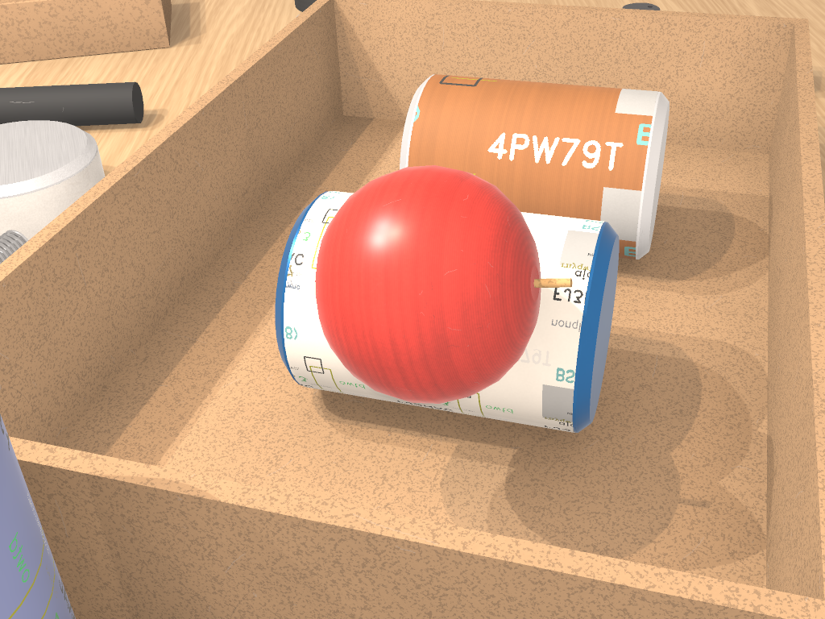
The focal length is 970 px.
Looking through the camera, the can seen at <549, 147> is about 404 mm away.
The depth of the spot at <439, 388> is 262 mm.
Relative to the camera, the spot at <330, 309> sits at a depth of 261 mm.
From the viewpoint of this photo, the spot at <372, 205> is 258 mm away.
